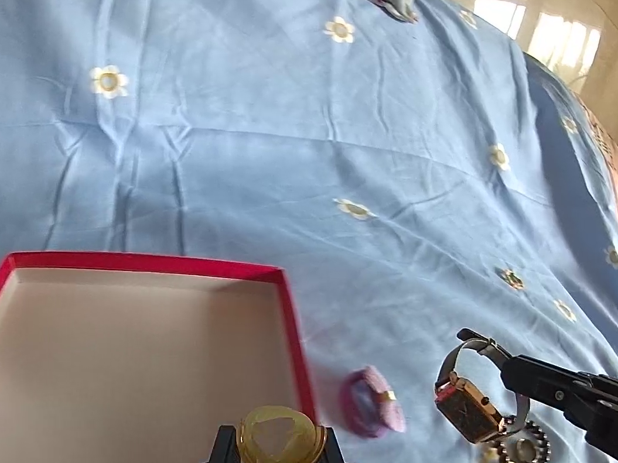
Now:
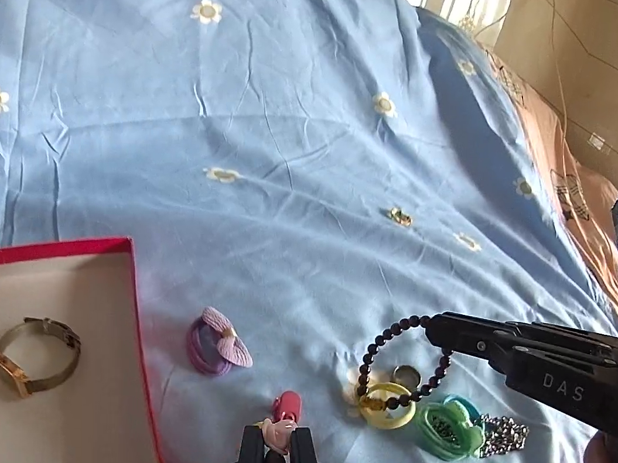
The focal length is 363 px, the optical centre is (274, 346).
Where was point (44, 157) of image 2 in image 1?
[162, 153]
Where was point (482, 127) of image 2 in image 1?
[581, 189]
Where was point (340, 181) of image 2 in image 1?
[460, 233]
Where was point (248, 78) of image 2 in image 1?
[378, 109]
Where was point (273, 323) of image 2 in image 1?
[418, 386]
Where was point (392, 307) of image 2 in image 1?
hidden
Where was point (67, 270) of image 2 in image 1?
[203, 291]
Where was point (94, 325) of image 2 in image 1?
[240, 363]
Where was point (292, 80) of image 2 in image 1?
[418, 118]
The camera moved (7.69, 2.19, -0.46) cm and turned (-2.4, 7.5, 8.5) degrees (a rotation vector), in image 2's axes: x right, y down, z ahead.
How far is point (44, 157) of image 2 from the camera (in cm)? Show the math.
Same point in image 1: (162, 153)
Lens distortion: too large to triangulate
Depth ≈ 33.3 cm
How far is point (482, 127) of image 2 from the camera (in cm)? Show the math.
Same point in image 1: (581, 189)
Lens distortion: too large to triangulate
Depth ≈ 53.5 cm
